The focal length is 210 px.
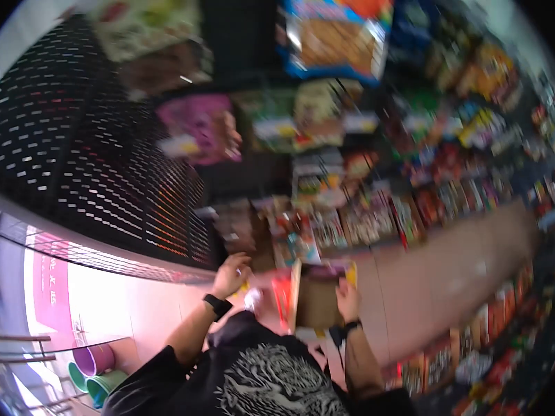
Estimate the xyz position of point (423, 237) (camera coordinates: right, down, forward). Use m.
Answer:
(1.211, 0.237, 1.453)

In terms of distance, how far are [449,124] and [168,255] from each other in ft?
3.672

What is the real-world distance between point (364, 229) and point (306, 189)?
0.840m

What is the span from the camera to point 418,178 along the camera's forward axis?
922mm

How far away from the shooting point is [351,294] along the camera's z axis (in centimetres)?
58.0

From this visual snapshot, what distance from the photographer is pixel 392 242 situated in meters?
1.415

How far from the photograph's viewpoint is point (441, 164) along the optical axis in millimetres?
849

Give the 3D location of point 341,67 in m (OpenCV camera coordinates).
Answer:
(0.113, -0.241, 0.296)

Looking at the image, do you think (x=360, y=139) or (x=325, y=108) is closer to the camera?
(x=325, y=108)

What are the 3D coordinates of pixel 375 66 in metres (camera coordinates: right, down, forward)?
(0.173, -0.247, 0.280)

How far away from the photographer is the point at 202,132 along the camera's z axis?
49.6cm

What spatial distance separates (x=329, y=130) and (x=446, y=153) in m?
0.700

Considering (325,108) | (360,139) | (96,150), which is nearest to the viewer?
(96,150)

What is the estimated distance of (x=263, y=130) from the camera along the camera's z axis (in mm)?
347

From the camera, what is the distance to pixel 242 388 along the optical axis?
231mm

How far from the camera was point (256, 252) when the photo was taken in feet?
4.099

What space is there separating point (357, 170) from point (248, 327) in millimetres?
705

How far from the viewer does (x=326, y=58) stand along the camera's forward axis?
0.282m

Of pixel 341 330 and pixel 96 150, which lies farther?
pixel 341 330

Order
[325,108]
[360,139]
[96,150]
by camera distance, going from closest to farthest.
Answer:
[96,150] < [325,108] < [360,139]

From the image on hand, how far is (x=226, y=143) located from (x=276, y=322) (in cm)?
117.3

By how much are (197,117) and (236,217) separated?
0.588 metres
